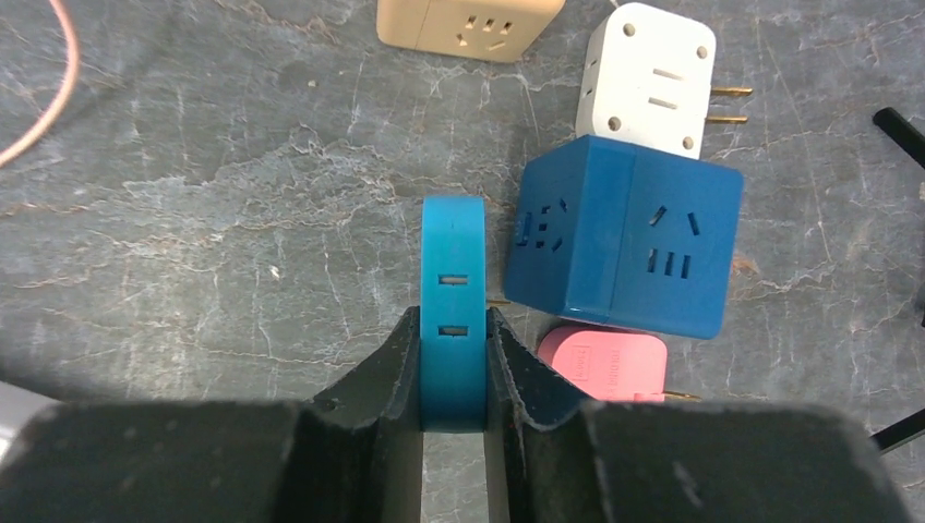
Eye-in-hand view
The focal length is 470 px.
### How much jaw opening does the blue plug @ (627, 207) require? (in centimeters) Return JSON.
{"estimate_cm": 7.6}

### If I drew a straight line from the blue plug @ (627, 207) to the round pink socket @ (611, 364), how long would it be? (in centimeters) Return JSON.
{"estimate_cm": 7.8}

